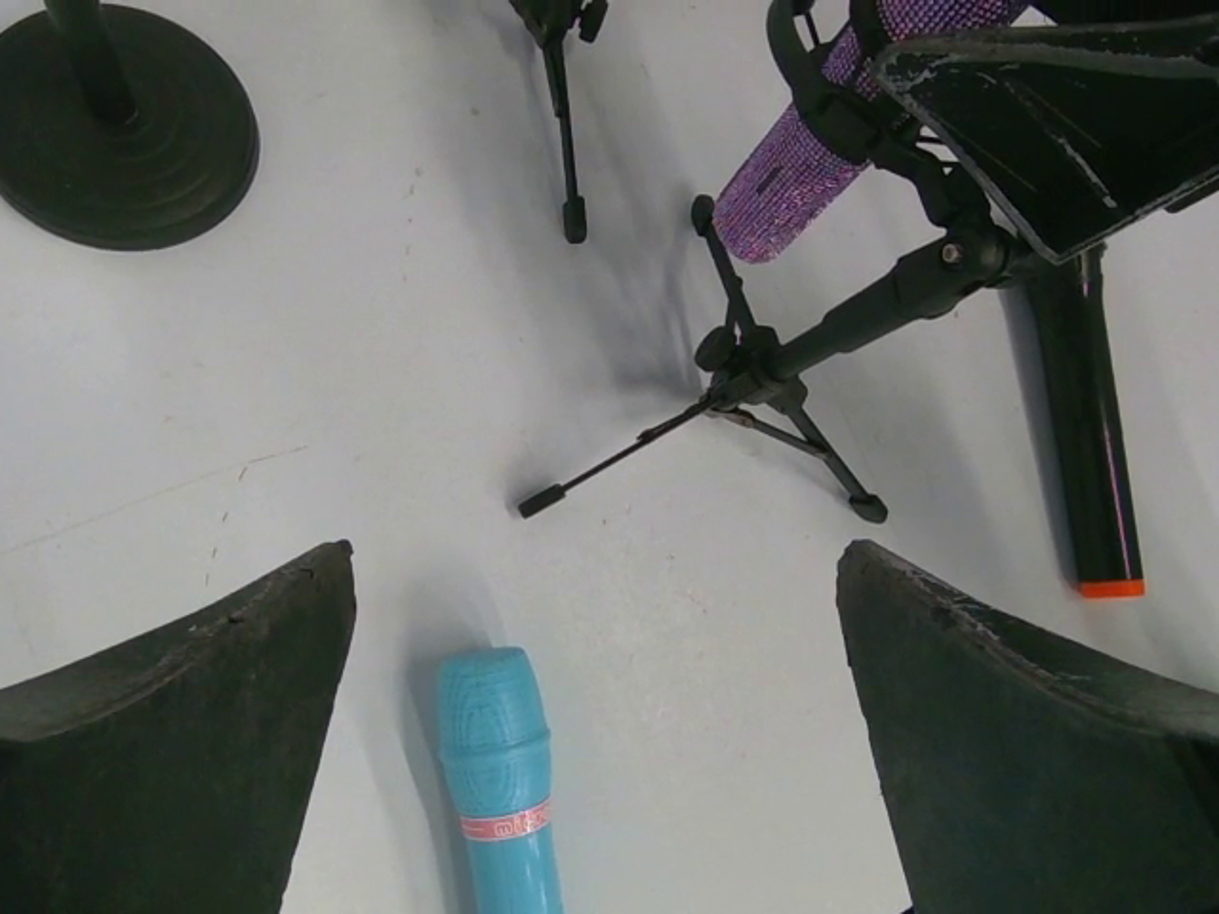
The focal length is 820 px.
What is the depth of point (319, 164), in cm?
38.3
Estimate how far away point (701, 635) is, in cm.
40.1
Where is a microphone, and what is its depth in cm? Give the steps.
Pixel: (494, 722)
Opposite edges: (447, 787), (550, 779)
Apparent span = √((550 - 447)² + (787 - 779)²) = 103 px
Actual span ≈ 4.0 cm
Distance from the camera = focal length × actual span / apparent span = 820 × 4.0 / 103 = 31.8 cm
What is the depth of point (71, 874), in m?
0.070
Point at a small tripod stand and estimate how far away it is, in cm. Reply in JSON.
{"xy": [976, 258], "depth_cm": 25.2}
